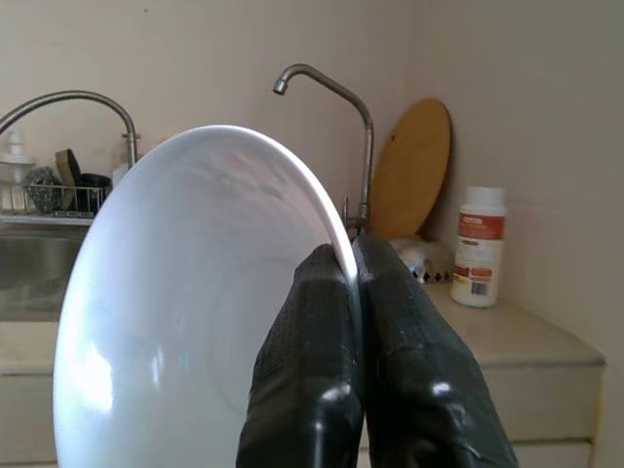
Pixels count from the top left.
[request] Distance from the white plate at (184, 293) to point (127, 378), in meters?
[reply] about 0.040 metres
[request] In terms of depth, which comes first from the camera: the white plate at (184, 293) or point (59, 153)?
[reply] the white plate at (184, 293)
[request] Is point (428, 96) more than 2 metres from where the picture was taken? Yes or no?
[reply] no
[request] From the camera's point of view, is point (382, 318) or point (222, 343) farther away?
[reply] point (222, 343)
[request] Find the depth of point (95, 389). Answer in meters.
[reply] about 0.153 metres
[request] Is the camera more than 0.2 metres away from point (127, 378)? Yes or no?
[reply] no
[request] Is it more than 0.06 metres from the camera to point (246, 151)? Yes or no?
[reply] yes
